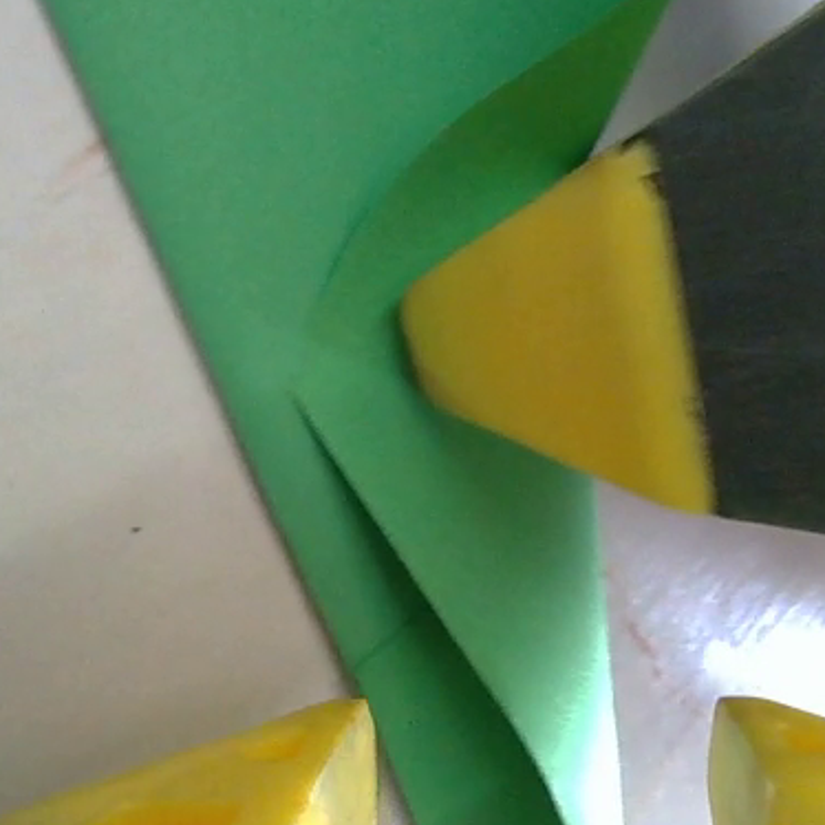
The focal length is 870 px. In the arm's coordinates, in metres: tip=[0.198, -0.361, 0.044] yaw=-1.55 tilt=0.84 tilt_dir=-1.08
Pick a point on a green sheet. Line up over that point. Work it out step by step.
Green sheet: at (323, 91)
Where the gripper would land: (396, 675)
Error right in the picture ≈ -0.009 m
Error up in the picture ≈ 0.071 m
Picture right, in the arm's axes = (cos(yaw), sin(yaw)) = (cos(-1.55), sin(-1.55)) = (0.021, -1.000)
Picture up, in the arm's axes = (-sin(yaw), cos(yaw)) = (1.000, 0.021)
Move = error right × picture right + error up × picture up = -0.009 × (0.021, -1.000) + 0.071 × (1.000, 0.021) = (0.071, 0.010) m
Target = tip + move = (0.198, -0.361) + (0.071, 0.010) = (0.269, -0.351) m
Distance to move = √(0.071² + 0.010²) = 0.072 m
Lined up already (within 0.02 m)? 0.072 ≥ 0.02, so no
